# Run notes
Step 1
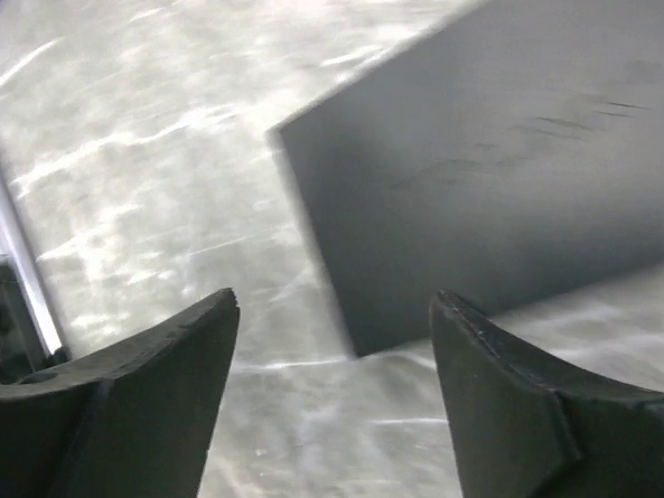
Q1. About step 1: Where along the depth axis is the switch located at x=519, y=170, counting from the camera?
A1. about 160 millimeters

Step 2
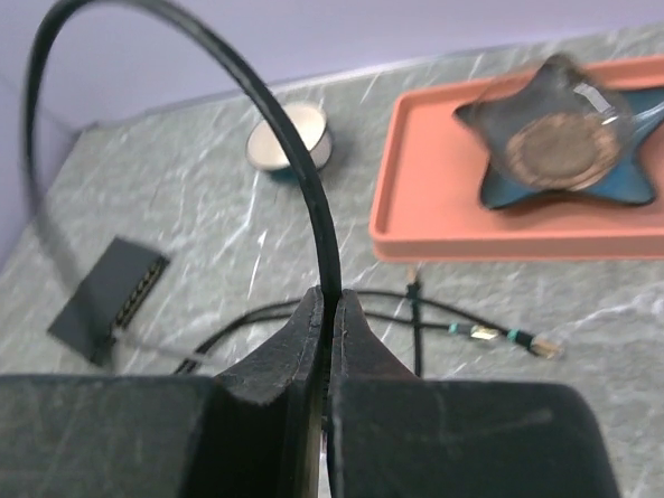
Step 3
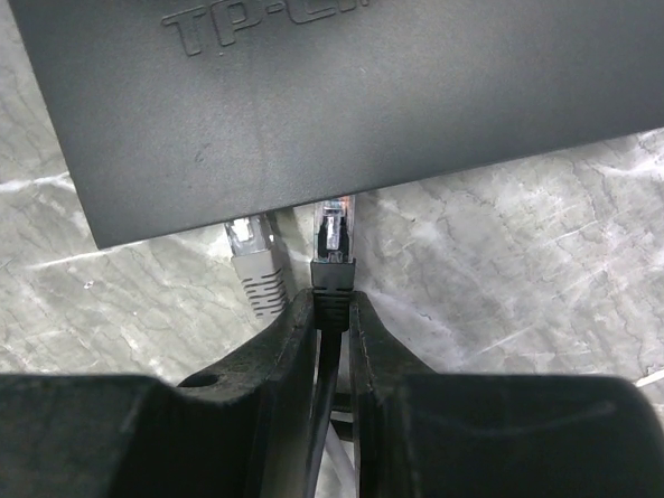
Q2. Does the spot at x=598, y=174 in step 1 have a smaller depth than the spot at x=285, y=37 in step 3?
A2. no

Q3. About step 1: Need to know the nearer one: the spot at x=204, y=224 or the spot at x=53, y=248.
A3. the spot at x=204, y=224

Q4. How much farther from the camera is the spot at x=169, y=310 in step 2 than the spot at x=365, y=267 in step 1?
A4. 363 millimeters

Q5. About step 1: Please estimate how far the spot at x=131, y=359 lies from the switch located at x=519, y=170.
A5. about 140 millimeters

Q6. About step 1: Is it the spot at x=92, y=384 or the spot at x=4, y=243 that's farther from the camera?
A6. the spot at x=4, y=243

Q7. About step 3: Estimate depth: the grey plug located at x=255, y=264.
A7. about 136 millimeters

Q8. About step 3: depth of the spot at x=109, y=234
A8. about 131 millimeters

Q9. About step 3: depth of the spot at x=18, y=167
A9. about 158 millimeters

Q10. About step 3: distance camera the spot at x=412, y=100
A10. about 108 millimeters

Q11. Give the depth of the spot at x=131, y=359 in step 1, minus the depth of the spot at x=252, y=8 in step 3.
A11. -21 millimeters

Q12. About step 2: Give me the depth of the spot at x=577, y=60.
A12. about 536 millimeters

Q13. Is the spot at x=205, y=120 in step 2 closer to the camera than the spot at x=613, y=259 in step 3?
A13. no

